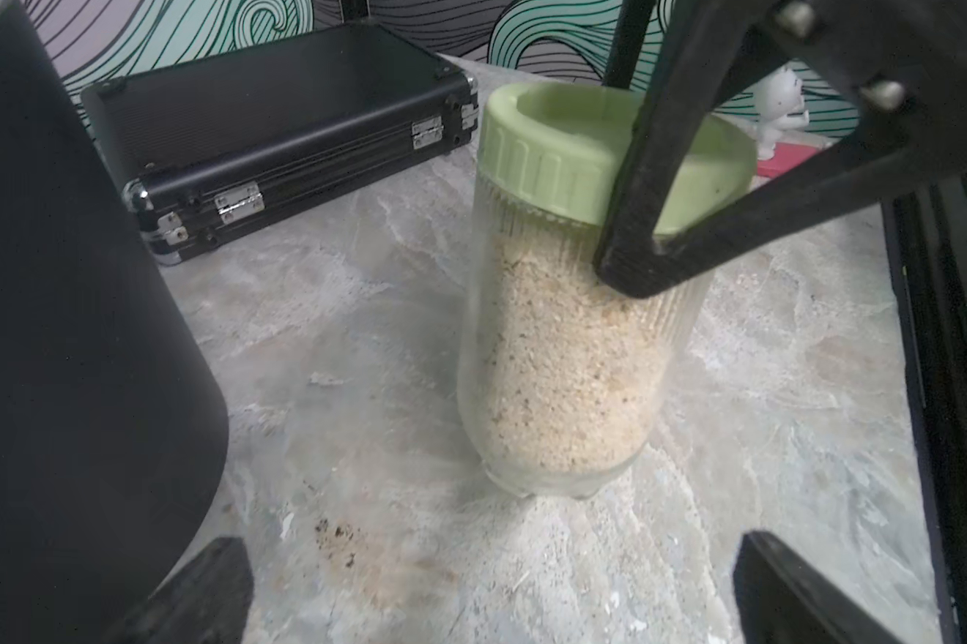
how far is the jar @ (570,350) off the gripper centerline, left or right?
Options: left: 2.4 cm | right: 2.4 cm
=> right: 2.4 cm
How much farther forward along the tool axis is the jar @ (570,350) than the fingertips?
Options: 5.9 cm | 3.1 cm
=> 5.9 cm
